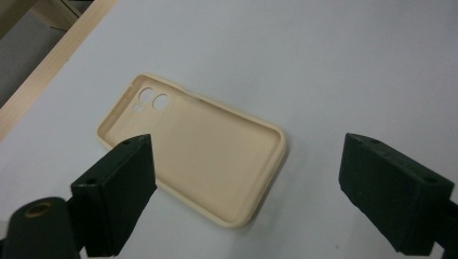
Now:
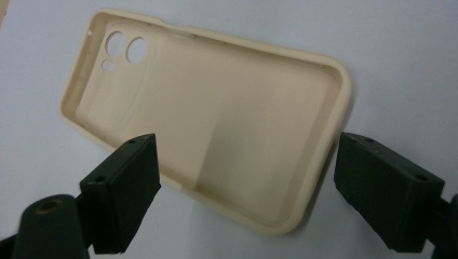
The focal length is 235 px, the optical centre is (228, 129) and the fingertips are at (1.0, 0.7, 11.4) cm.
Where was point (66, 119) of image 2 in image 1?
[99, 138]
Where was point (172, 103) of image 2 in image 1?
[177, 139]
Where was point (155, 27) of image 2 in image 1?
[176, 90]
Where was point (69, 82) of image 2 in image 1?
[108, 114]
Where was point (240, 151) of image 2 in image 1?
[216, 175]
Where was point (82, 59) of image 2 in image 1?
[121, 101]
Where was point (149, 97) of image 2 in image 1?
[162, 133]
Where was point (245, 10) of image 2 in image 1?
[235, 91]
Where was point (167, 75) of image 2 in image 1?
[178, 121]
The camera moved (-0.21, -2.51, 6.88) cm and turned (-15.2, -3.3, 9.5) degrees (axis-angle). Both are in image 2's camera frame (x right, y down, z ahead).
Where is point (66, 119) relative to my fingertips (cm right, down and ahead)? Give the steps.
Match in image 1: (99, 138)
Lens distortion: small
Without the rotation = (99, 138) rotated by (15.2, 3.3, -9.5) degrees = (113, 96)
Parallax in x = 113 - 66 = 47 px
Pixels from centre = 113 - 228 = -115 px
Depth = (focal length · move right - pixels from centre · move ahead) / parallax = (235 · (-0.21) - (-115) · 6.88) / 47 = (-49.35 - (-791.2)) / 47 = 741.85 / 47 = 15.8 cm
Right of the camera = (x - centre x) · depth / focal length = (66 - 228) · 15.8 / 235 = -10.9 cm
Down from the camera = (y - centre y) · depth / focal length = (119 - 129) · 15.8 / 235 = -0.7 cm
Offset = (right, down, depth) - fingertips = (-10.9, -0.7, 15.8) - (1.0, 0.7, 11.4) = (-11.9, -1.4, 4.4) cm
Between the fingers? no
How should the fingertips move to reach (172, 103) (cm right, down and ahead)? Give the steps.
Match in image 1: (177, 139)
Lens distortion: small, but there's too little parallax to triangulate reliably
Estimated depth ≈ 14.0 cm
Right of the camera = (x - centre x) · depth / focal length = (172 - 228) · 14.0 / 235 = -3.3 cm
Down from the camera = (y - centre y) · depth / focal length = (103 - 129) · 14.0 / 235 = -1.5 cm
Offset = (right, down, depth) - fingertips = (-3.3, -1.5, 14.0) - (1.0, 0.7, 11.4) = (-4.3, -2.2, 2.6) cm
Between the fingers? no
